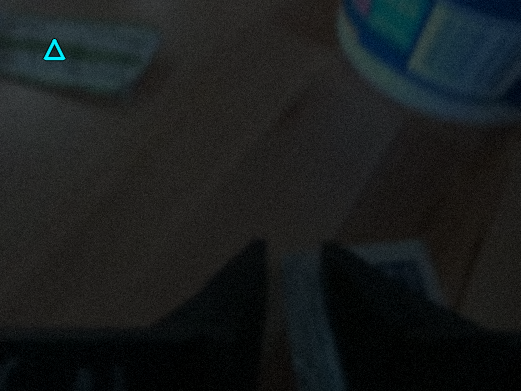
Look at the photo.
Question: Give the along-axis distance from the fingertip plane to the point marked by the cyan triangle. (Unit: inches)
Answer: 3.1

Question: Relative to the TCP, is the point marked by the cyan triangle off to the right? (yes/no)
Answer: No.

